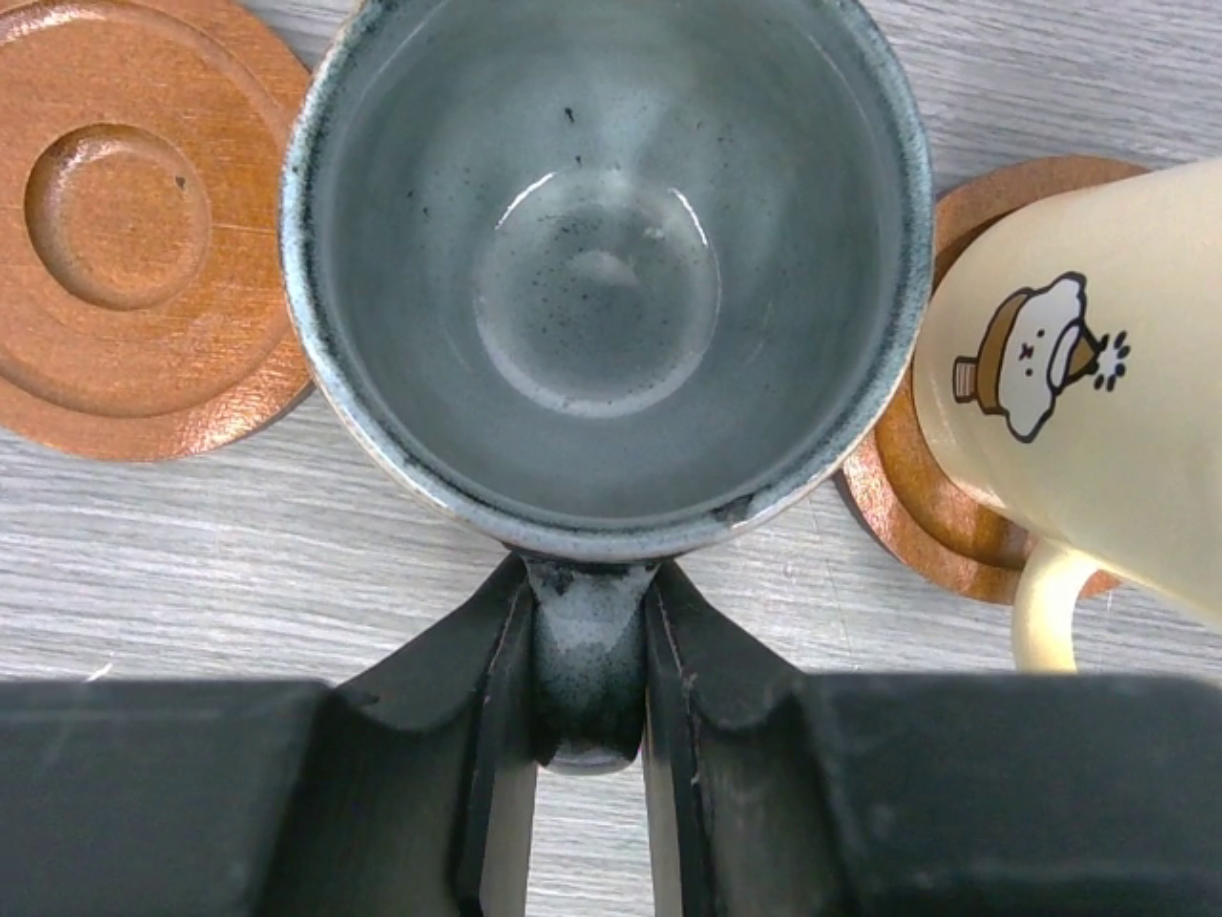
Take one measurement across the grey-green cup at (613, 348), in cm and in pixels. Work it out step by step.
Real size ≈ 7.5 cm
Edge pixels: (306, 348), (909, 348)
Apparent size = 909 − 306 = 603 px
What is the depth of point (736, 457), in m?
0.109
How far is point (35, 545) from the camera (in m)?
0.187
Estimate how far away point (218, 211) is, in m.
0.169
